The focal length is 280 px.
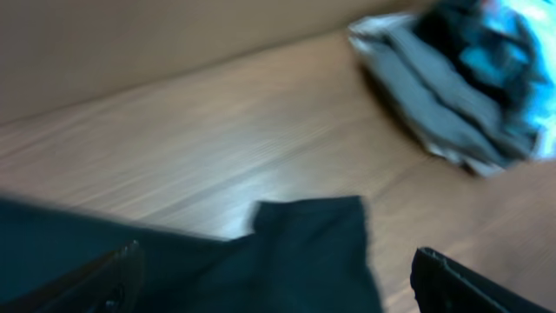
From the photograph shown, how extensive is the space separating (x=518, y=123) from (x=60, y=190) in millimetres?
529

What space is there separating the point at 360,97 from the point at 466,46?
149mm

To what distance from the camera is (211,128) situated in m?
0.37

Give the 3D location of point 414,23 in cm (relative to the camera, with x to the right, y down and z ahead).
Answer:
(19.1, -18.9, 39.3)

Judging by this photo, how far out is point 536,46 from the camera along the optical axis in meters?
0.30

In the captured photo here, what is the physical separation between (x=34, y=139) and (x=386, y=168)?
44.2cm

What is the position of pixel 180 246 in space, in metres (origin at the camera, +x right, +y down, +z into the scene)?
(-0.109, 0.098, 0.311)

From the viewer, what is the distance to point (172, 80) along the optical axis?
14.96 inches

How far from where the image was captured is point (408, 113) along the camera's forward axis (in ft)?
1.26

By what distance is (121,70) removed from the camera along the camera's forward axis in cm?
32.5

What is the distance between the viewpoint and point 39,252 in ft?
0.92

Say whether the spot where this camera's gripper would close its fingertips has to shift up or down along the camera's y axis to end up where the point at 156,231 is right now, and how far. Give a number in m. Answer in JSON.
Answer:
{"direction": "down", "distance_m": 0.048}

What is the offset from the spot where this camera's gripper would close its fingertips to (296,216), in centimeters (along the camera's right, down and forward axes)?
(2.3, 4.0, 25.5)

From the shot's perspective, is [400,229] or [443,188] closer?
[400,229]

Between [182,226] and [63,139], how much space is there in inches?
6.76

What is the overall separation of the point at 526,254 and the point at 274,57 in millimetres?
468

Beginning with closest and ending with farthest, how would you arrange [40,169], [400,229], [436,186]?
[40,169]
[400,229]
[436,186]

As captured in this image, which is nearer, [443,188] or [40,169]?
[40,169]

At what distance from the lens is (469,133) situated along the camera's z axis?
0.37 meters

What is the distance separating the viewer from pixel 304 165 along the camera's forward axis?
0.38 metres

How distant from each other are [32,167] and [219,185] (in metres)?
0.20

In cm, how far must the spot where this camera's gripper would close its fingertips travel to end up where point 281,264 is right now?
24.7

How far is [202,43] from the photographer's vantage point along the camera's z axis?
354mm

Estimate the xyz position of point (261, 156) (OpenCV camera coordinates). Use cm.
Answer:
(-2.4, -0.2, 37.0)

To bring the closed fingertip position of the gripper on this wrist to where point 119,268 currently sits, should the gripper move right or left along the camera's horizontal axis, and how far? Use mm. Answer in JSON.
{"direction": "left", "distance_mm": 45}

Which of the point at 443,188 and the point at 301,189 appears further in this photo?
the point at 443,188

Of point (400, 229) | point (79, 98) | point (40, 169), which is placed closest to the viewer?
point (40, 169)
